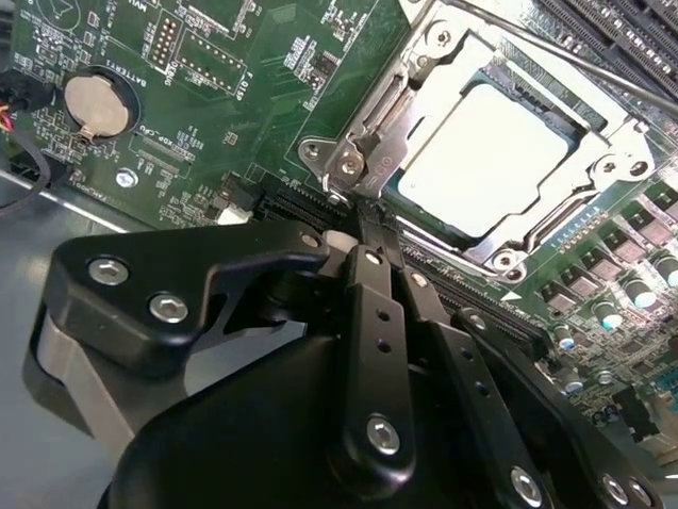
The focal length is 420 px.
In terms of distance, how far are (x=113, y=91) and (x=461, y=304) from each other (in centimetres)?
15.0

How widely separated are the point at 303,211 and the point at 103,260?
86 mm

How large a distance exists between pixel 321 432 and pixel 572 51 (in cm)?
12.3

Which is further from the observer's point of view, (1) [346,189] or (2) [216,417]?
(1) [346,189]

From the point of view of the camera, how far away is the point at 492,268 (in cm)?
16.2

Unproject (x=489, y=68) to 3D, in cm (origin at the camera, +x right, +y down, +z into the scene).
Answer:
(4.3, -5.4, 12.1)

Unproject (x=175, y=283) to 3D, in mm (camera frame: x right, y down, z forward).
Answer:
(-30, 5, 76)

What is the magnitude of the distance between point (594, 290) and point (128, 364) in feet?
0.539

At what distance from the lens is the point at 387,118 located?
12.9 centimetres

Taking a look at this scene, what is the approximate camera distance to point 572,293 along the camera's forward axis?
6.74 inches

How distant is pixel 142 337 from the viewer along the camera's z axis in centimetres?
6.5

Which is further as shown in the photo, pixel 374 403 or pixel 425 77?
pixel 425 77

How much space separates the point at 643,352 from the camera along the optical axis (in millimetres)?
192

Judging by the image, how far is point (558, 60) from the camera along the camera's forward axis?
12.0cm

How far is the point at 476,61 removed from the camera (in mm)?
117

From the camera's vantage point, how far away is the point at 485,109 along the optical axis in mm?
123

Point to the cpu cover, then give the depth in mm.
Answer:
[424, 116], 127 mm

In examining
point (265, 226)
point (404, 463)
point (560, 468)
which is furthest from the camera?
point (265, 226)
